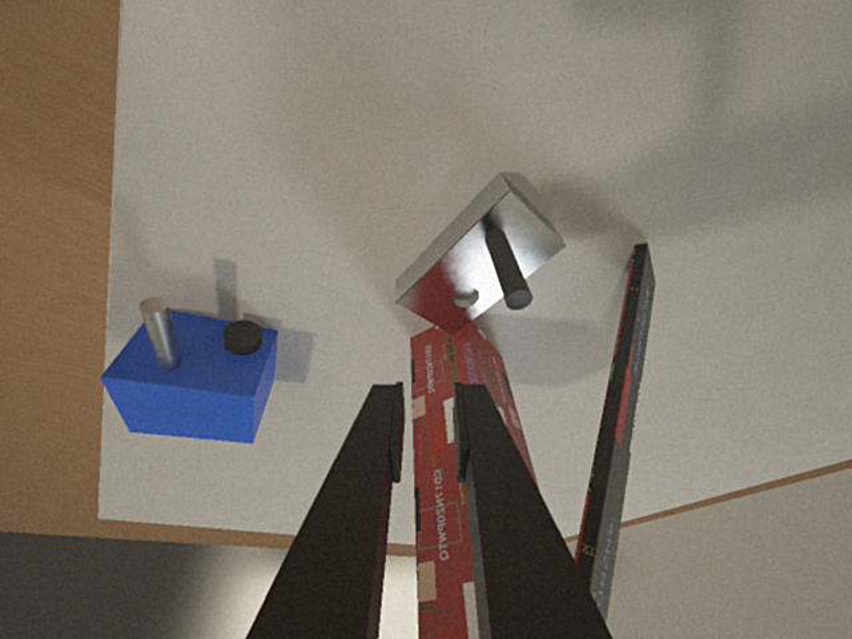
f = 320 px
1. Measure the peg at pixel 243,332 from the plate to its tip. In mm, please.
10 millimetres
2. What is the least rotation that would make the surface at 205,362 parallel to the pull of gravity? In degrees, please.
0 deg
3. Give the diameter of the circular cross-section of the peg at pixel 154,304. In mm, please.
12 millimetres
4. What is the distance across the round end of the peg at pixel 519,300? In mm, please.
12 millimetres
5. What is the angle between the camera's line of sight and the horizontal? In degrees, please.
45 deg
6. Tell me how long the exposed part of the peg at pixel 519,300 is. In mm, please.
50 millimetres
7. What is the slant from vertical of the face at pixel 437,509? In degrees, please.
0 deg
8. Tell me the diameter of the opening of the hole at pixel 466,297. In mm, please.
17 millimetres
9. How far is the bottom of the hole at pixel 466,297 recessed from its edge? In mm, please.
7 millimetres
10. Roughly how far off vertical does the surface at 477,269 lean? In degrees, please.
90 deg
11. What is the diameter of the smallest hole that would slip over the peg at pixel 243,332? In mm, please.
24 millimetres
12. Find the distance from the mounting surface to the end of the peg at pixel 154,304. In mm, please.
52 millimetres
